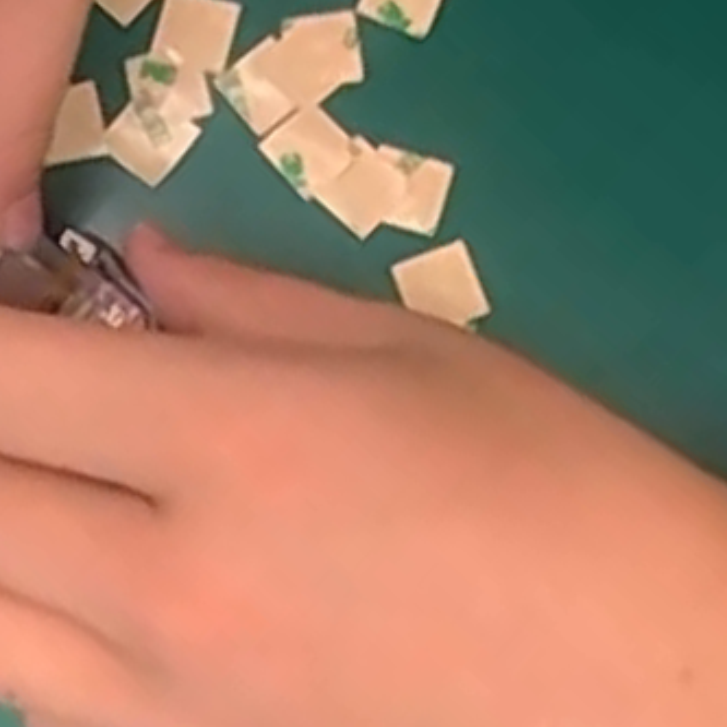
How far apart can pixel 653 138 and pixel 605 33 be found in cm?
2.4

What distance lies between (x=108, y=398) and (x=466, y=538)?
5.6cm

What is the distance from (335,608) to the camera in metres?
0.225

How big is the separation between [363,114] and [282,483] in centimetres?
10.9

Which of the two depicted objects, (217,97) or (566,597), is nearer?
(566,597)

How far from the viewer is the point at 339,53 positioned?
310 millimetres

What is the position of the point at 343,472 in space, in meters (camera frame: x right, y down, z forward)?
(-0.003, 0.015, 0.225)

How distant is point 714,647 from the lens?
238 millimetres

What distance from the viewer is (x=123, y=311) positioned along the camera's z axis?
29.1 cm

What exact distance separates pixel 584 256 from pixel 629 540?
0.086 m

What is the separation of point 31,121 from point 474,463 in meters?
0.101

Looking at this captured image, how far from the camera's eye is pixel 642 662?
9.37 inches

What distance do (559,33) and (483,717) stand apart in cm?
14.5

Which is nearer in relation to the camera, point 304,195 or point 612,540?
point 612,540

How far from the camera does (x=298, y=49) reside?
1.015 feet

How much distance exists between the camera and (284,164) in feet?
1.006

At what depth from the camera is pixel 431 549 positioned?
229mm

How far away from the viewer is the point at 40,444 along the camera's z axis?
0.224 metres

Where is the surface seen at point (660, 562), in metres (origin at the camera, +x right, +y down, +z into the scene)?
(0.044, 0.029, 0.237)

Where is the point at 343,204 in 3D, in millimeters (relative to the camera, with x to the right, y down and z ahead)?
(-4, -32, 306)

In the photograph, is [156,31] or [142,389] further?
[156,31]
